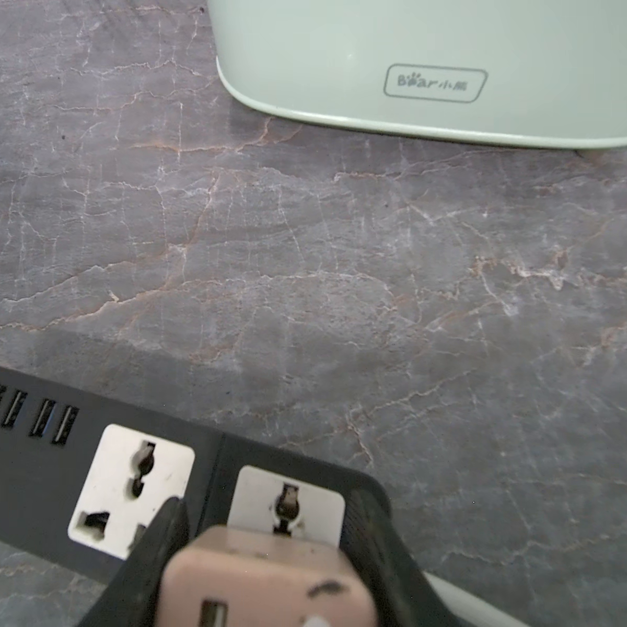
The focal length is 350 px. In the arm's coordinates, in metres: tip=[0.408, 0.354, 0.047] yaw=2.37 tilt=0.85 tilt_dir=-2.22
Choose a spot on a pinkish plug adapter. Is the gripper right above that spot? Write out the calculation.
Pinkish plug adapter: at (253, 580)
Where the gripper would land: (269, 512)
Offset right in the picture ≈ 0.001 m
Offset up in the picture ≈ -0.007 m
Picture right, in the arm's axes = (cos(yaw), sin(yaw)) = (cos(2.37), sin(2.37)) = (-0.717, 0.697)
Picture up, in the arm's axes = (-sin(yaw), cos(yaw)) = (-0.697, -0.717)
Move = offset right × picture right + offset up × picture up = 0.001 × (-0.717, 0.697) + (-0.007) × (-0.697, -0.717) = (0.004, 0.006) m
New position = tip + move = (0.408, 0.354) + (0.004, 0.006) = (0.412, 0.360) m
Distance to move = √(0.004² + 0.006²) = 0.007 m
Lined up (within 0.02 m)? 0.007 < 0.02, so yes
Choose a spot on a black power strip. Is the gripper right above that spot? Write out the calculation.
Black power strip: at (3, 467)
Where the gripper would land: (269, 512)
Offset right in the picture ≈ -0.093 m
Offset up in the picture ≈ 0.008 m
Picture right, in the arm's axes = (cos(yaw), sin(yaw)) = (cos(2.37), sin(2.37)) = (-0.717, 0.697)
Picture up, in the arm's axes = (-sin(yaw), cos(yaw)) = (-0.697, -0.717)
Move = offset right × picture right + offset up × picture up = -0.093 × (-0.717, 0.697) + 0.008 × (-0.697, -0.717) = (0.061, -0.071) m
New position = tip + move = (0.408, 0.354) + (0.061, -0.071) = (0.469, 0.283) m
Distance to move = √(0.061² + (-0.071)²) = 0.094 m
Lined up (within 0.02 m)? 0.094 ≥ 0.02, so no
